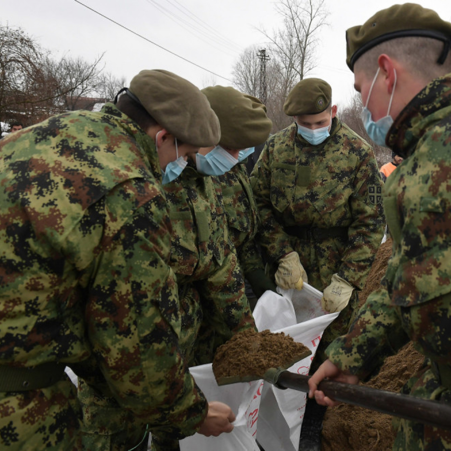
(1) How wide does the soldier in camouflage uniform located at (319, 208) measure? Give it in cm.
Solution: Around 47 cm.
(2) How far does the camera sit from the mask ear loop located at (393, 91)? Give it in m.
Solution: Around 1.39 m.
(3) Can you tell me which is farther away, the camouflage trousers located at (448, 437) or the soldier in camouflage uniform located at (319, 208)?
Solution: The soldier in camouflage uniform.
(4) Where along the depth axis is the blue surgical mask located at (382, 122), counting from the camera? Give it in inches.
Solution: Around 56 in.
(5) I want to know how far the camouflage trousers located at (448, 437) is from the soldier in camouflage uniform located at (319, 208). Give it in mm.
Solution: Around 1410 mm.
